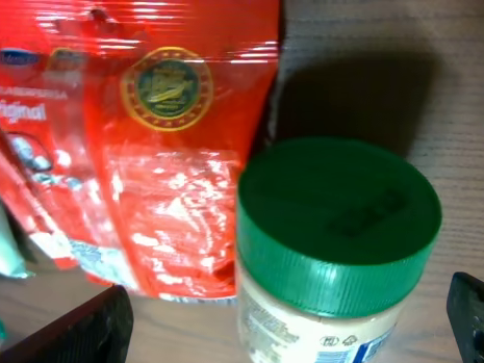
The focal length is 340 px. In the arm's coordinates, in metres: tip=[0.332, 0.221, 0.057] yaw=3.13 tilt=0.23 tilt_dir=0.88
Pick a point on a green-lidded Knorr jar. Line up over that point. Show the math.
Green-lidded Knorr jar: pixel (340, 207)
Where the gripper would land: (282, 296)
Gap right in the picture ≈ 0.015 m
Gap up in the picture ≈ 0.018 m
Picture right, in the arm's axes = (cos(yaw), sin(yaw)) = (cos(3.13), sin(3.13)) = (-1.000, 0.012)
Picture up, in the arm's axes = (-sin(yaw), cos(yaw)) = (-0.012, -1.000)
Move = gap right × picture right + gap up × picture up = 0.015 × (-1.000, 0.012) + 0.018 × (-0.012, -1.000) = (-0.015, -0.018) m
New position = tip + move = (0.332, 0.221) + (-0.015, -0.018) = (0.317, 0.203) m
Length of the move = √((-0.015)² + (-0.018)²) = 0.023 m
Lined up before the move (within 0.02 m)? 0.023 ≥ 0.02, so no
